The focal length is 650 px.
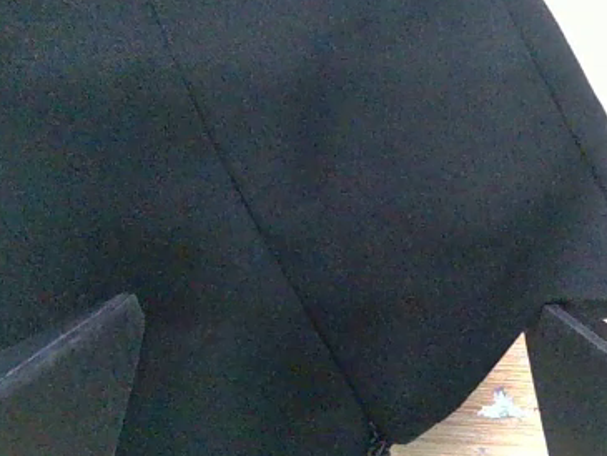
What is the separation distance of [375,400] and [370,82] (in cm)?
8.0

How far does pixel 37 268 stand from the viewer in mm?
158

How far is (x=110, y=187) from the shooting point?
0.16 meters

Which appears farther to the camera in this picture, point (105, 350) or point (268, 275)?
point (268, 275)

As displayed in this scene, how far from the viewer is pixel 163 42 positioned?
0.16 m

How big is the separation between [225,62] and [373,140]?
4.1 cm

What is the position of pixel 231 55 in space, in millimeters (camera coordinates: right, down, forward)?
(-17, -42, 159)

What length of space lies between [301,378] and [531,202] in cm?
7.2

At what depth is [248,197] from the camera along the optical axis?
0.521ft

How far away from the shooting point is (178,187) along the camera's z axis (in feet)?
0.52

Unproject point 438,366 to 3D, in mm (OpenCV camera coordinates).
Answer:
(34, 35, 162)

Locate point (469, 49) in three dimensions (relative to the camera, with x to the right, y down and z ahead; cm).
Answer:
(4.2, -4.6, 16.5)

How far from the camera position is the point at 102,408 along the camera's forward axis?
0.414 feet

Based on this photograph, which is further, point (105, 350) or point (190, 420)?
point (190, 420)

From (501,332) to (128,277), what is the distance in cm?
9.3

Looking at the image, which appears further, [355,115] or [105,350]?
[355,115]

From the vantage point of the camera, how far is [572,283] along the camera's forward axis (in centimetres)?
15.9

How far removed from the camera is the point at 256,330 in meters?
0.16

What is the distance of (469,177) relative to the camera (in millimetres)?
160
